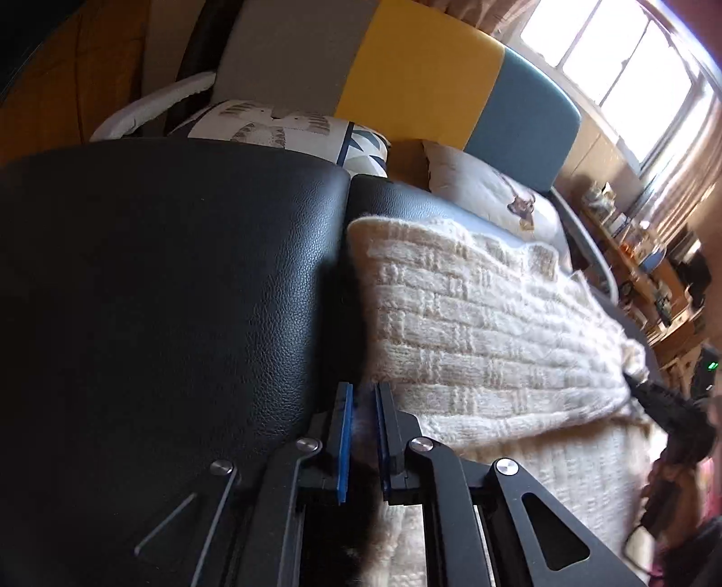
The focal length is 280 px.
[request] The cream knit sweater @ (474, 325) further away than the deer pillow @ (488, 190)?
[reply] No
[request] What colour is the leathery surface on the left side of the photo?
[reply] Black
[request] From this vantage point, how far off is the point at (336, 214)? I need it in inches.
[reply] 9 in
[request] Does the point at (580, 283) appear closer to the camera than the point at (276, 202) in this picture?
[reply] No
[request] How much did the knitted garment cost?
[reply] Can't tell from the photo
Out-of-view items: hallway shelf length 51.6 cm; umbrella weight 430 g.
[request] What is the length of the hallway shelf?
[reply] 51.6 cm
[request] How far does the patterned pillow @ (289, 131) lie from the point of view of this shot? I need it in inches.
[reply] 17 in
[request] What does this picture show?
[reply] A gripper's dark jaws reach toward a cream knitted garment draped over a black leathery surface, with a second gripper holding it at the right and a sofa with patterned pillows and a bright window behind.
